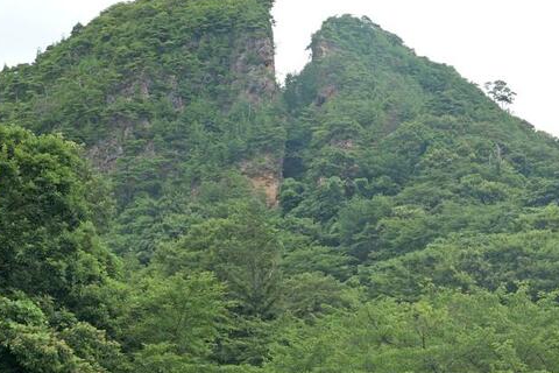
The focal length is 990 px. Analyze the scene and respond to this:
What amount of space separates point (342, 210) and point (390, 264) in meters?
16.9

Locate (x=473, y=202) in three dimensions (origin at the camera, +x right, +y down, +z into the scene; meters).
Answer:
(13.39, 1.12, 69.27)

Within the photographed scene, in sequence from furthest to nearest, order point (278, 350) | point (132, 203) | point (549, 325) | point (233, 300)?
point (132, 203)
point (233, 300)
point (278, 350)
point (549, 325)

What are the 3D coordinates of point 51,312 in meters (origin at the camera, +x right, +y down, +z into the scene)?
(-6.36, 3.53, 27.27)

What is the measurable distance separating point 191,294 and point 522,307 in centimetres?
1158

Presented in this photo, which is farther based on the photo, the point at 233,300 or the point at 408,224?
the point at 408,224

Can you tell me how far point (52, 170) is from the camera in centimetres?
2795

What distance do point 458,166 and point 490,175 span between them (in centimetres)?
284

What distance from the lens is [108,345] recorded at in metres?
27.1

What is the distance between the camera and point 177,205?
2965 inches

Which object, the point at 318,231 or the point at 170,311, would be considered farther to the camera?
the point at 318,231

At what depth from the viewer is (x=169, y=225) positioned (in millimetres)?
69350

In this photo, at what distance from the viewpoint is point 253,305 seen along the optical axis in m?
48.4

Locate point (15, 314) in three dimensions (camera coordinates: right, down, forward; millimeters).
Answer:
(-6836, 3298, 25242)

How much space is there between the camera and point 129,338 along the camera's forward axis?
99.5ft

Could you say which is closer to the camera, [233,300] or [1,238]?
[1,238]

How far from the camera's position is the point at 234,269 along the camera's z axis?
50.2 meters

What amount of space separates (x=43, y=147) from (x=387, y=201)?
1745 inches

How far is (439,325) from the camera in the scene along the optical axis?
26320mm

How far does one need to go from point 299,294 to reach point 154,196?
30.7 metres

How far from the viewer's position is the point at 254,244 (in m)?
51.2

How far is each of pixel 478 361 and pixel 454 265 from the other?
2718 centimetres

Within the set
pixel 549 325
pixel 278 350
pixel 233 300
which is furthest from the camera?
pixel 233 300
